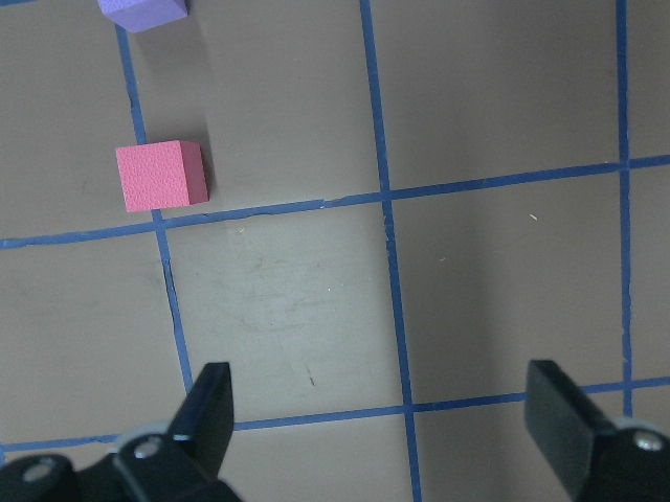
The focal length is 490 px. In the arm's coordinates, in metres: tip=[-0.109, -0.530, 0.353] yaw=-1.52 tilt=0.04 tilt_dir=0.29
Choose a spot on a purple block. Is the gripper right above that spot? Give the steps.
Purple block: at (148, 18)
Going straight down, the gripper lands at: (366, 230)
Gap right in the image ≈ -0.200 m
Gap up in the image ≈ 0.205 m
Image right, in the arm's axes = (cos(yaw), sin(yaw)) = (cos(-1.52), sin(-1.52)) = (0.051, -0.999)
Image up, in the arm's axes = (-sin(yaw), cos(yaw)) = (0.999, 0.051)
Move = gap right · image right + gap up · image up = -0.200 · (0.051, -0.999) + 0.205 · (0.999, 0.051) = (0.195, 0.210) m
Target = tip + move = (-0.109, -0.530) + (0.195, 0.210) = (0.086, -0.320) m
Distance to move = √(0.195² + 0.210²) = 0.287 m
Lined up (within 0.02 m)? 0.287 ≥ 0.02, so no
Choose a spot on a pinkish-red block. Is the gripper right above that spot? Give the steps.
Pinkish-red block: at (161, 173)
Going straight down, the gripper lands at: (366, 230)
Gap right in the image ≈ -0.185 m
Gap up in the image ≈ 0.063 m
Image right, in the arm's axes = (cos(yaw), sin(yaw)) = (cos(-1.52), sin(-1.52)) = (0.051, -0.999)
Image up, in the arm's axes = (-sin(yaw), cos(yaw)) = (0.999, 0.051)
Move = gap right · image right + gap up · image up = -0.185 · (0.051, -0.999) + 0.063 · (0.999, 0.051) = (0.054, 0.188) m
Target = tip + move = (-0.109, -0.530) + (0.054, 0.188) = (-0.055, -0.342) m
Distance to move = √(0.054² + 0.188²) = 0.196 m
Lined up (within 0.02 m)? 0.196 ≥ 0.02, so no
